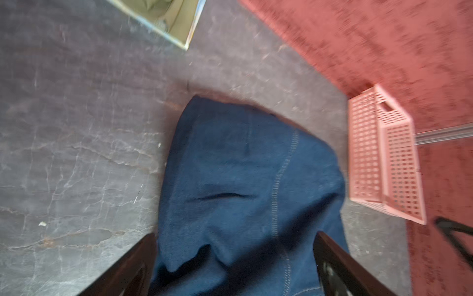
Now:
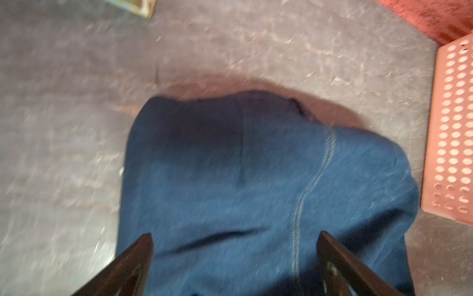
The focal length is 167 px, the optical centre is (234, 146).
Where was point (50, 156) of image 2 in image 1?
[110, 126]
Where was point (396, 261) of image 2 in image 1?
[338, 234]
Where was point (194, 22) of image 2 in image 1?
[212, 58]
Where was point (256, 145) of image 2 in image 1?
[256, 130]
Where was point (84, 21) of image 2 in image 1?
[145, 44]
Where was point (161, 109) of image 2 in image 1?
[202, 102]
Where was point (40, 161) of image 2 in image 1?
[103, 128]
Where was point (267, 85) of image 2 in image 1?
[255, 104]
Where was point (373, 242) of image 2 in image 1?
[322, 212]
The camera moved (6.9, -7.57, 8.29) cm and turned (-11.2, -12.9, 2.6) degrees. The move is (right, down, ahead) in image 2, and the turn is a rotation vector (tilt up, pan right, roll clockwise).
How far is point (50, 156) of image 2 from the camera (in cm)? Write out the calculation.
Match in image 1: (110, 126)
Lens distortion: small
Corrected for the turn = (110, 126) rotated by (11.2, 12.9, -2.6) degrees = (156, 101)
Shift in x = 156 - 50 = 106 px
Pixels from centre = 156 - 234 = -78 px
Depth = (focal length * move right - pixels from centre * move ahead) / shift = (167 * 6.9 - (-78) * 8.29) / 106 = (1152.3 - (-646.62)) / 106 = 1798.92 / 106 = 17.0 cm
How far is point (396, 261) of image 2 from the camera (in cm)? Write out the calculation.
Match in image 1: (338, 234)
Lens distortion: small, but non-square pixels can throw off triangulation
Estimated depth ~ 28.6 cm
